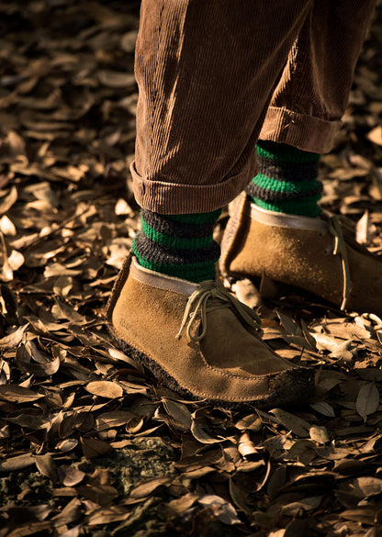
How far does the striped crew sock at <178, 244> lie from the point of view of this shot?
Approximately 1065 mm
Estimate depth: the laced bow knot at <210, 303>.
Approximately 1083 mm
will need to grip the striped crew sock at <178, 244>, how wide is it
Approximately 101 mm
